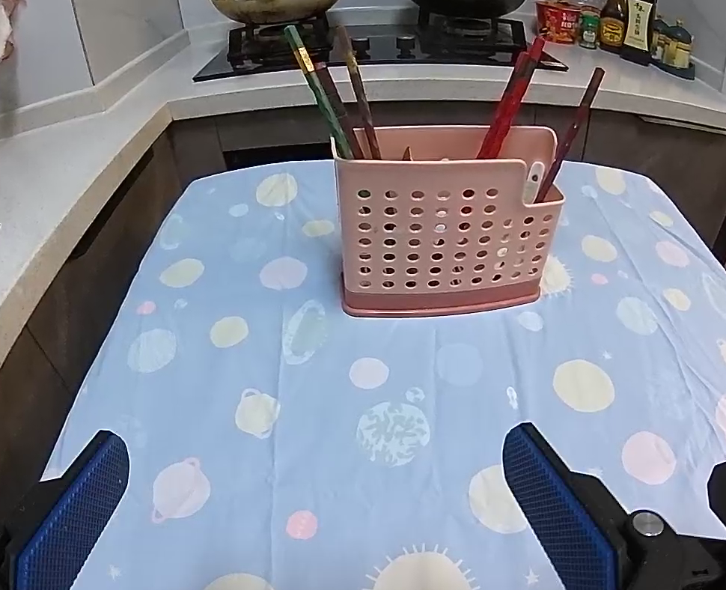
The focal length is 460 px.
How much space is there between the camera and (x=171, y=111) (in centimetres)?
73.1

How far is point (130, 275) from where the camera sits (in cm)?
61.4

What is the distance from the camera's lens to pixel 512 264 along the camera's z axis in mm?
377

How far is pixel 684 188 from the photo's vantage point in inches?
34.53

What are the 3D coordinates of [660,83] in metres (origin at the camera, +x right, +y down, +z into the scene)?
(0.704, -0.479, 0.821)

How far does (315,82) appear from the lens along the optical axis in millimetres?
312

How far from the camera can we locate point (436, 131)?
351 millimetres

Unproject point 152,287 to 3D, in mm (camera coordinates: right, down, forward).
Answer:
(-210, -7, 428)

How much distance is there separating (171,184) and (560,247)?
666mm

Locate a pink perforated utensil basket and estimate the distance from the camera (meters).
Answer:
[442, 236], 0.346 meters

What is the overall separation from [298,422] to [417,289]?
0.147m

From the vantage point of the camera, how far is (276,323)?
1.285 ft

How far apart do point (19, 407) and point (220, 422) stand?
23.9 cm

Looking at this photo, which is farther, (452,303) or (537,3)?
(537,3)

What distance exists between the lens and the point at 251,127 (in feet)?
2.550

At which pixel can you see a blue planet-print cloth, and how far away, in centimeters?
(386, 483), 28.5 centimeters

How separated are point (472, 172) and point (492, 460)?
0.198 m

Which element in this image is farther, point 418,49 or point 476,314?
point 418,49

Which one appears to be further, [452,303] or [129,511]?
[452,303]
